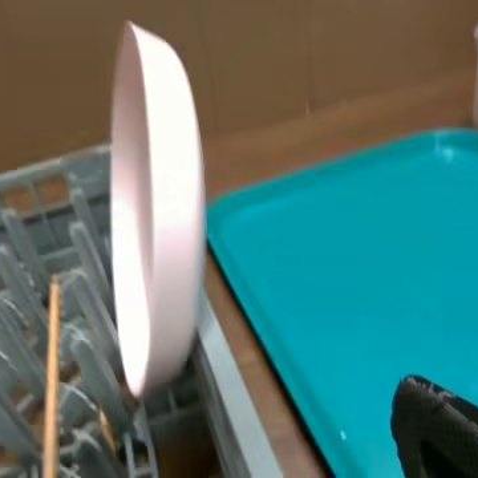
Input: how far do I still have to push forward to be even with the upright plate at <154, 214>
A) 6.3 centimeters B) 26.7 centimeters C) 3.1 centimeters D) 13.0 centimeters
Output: A
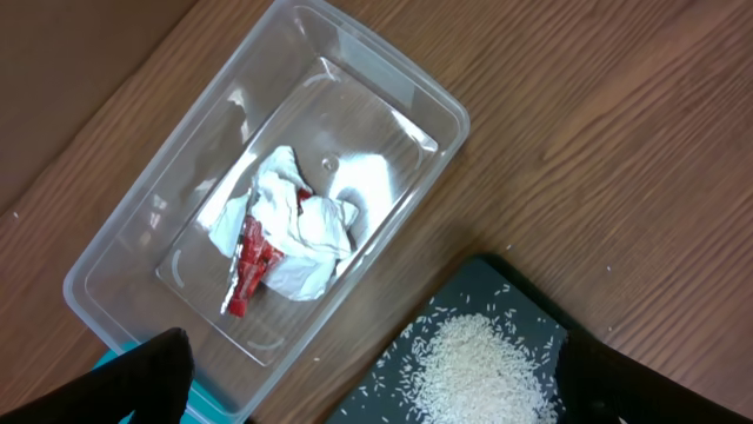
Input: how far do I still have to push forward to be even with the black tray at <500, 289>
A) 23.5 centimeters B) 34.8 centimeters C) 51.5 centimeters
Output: A
